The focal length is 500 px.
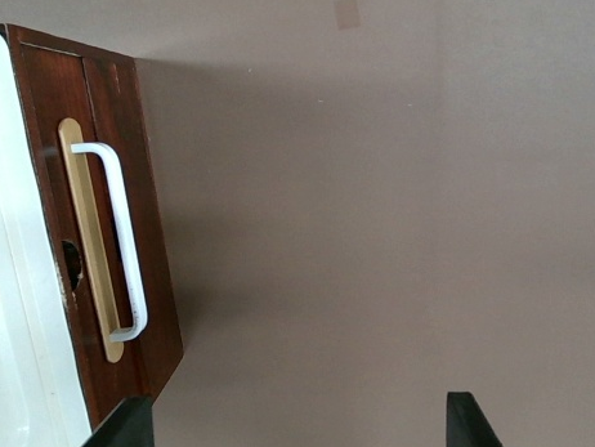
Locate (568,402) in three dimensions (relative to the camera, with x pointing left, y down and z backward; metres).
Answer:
(-0.335, 0.221, -0.593)

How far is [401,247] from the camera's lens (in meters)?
0.57

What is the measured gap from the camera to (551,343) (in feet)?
1.89

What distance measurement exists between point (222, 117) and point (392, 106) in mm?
185

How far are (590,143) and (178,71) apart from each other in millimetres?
453

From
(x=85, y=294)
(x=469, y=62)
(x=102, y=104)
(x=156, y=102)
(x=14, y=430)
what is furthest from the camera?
(x=156, y=102)

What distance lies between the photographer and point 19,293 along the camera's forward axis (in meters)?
0.34

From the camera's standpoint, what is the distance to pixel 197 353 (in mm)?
619

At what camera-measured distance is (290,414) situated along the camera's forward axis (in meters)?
0.63

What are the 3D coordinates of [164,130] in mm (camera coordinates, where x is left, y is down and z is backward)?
(146, -102, -560)

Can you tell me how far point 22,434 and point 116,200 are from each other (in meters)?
0.18

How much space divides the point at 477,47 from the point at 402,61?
79 millimetres

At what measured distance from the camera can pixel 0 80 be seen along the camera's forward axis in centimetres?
34.0

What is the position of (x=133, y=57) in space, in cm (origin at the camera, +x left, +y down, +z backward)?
(17.4, -17.8, -54.4)

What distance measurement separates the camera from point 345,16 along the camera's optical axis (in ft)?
1.69

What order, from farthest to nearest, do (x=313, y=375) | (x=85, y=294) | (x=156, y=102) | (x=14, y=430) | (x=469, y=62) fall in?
(x=313, y=375) → (x=156, y=102) → (x=469, y=62) → (x=85, y=294) → (x=14, y=430)

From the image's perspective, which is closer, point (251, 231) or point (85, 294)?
point (85, 294)

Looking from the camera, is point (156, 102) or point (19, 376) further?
point (156, 102)

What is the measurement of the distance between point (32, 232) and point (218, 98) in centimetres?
25.6

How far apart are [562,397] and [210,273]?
0.45 m

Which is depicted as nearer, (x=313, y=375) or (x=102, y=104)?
(x=102, y=104)

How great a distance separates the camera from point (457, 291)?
0.57 metres

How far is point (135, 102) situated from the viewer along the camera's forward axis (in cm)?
54.0
